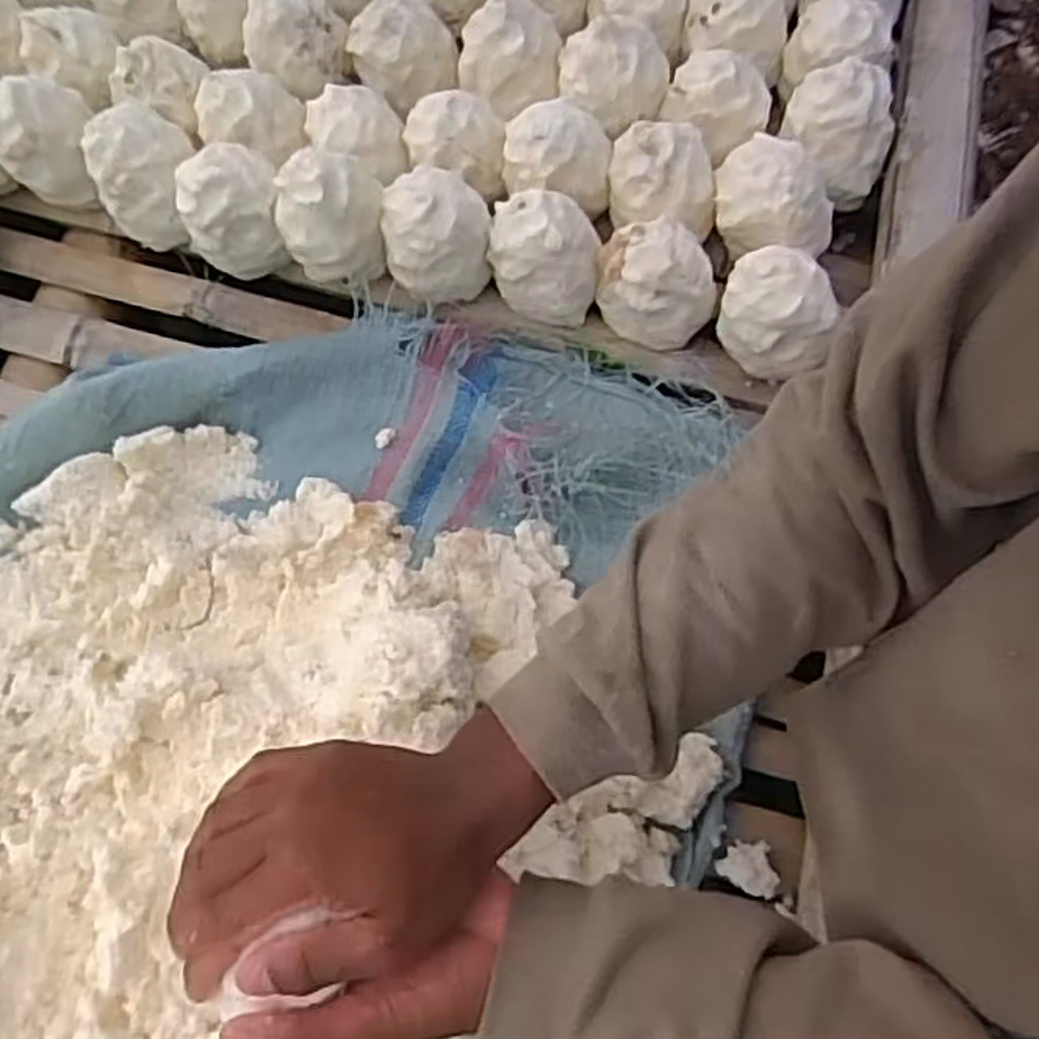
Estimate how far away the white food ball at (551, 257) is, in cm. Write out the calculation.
Edges: (542, 189), (543, 323)
Physical span ~ 10.7 cm
Apparent span = sqrt((543 - 542)**2 + (323 - 189)**2) = 134 px
Focal length ~ 920 px
Depth = focal length * physical span / apparent span = 920 * 10.7 / 134 = 73.5 cm
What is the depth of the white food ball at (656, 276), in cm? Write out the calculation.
Edges: (658, 218), (657, 351)
Physical span ~ 10.5 cm
Apparent span = sqrt((658 - 657)**2 + (351 - 218)**2) = 133 px
Depth = focal length * physical span / apparent span = 920 * 10.5 / 133 = 72.6 cm
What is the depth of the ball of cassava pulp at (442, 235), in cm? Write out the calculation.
Edges: (435, 167), (435, 305)
Physical span ~ 10.8 cm
Apparent span = 305 - 167 = 138 px
Depth = focal length * physical span / apparent span = 920 * 10.8 / 138 = 72.0 cm
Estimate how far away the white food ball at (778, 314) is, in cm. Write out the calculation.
Edges: (775, 245), (775, 382)
Physical span ~ 10.6 cm
Apparent span = 382 - 245 = 137 px
Depth = focal length * physical span / apparent span = 920 * 10.6 / 137 = 71.2 cm
